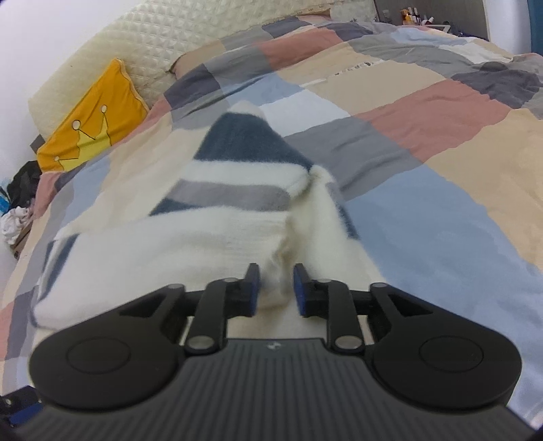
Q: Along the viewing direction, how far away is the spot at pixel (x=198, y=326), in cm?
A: 6.4 centimeters
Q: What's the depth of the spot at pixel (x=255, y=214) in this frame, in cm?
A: 18.7 centimeters
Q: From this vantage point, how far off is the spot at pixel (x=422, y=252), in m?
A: 0.170 meters
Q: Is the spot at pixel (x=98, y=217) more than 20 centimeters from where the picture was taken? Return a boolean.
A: True
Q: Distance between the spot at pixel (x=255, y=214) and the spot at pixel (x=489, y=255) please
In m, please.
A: 0.187 meters
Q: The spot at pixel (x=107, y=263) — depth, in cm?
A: 21.4 centimeters
